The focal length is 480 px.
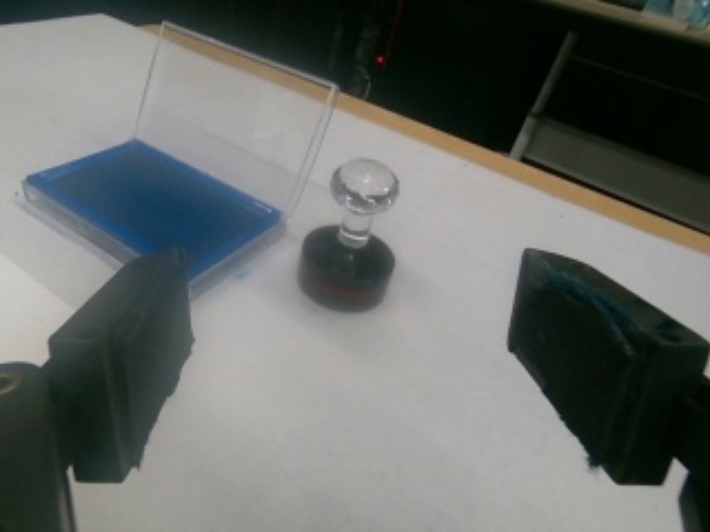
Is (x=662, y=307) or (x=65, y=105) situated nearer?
(x=662, y=307)

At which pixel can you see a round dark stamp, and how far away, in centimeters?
(349,256), 25.9 centimeters

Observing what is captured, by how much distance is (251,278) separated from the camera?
268 mm

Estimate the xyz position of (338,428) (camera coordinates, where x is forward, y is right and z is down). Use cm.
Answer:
(20.7, -0.7, 7.0)

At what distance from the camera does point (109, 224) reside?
0.255 meters

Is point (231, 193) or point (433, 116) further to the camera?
point (433, 116)

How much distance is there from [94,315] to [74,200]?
23.6 centimetres

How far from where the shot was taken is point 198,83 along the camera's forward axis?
312 mm

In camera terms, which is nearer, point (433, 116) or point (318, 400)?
point (318, 400)

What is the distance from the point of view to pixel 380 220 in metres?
0.345

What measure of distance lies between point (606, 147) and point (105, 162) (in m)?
1.638

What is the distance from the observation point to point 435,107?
1960 millimetres

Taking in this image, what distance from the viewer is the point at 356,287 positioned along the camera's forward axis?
10.08 inches

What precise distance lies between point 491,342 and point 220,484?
162mm

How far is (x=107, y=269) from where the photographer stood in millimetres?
248

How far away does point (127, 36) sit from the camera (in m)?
0.551

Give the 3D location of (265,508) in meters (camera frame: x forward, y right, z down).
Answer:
(0.173, -0.033, 0.089)

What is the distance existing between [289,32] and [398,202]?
1359 millimetres
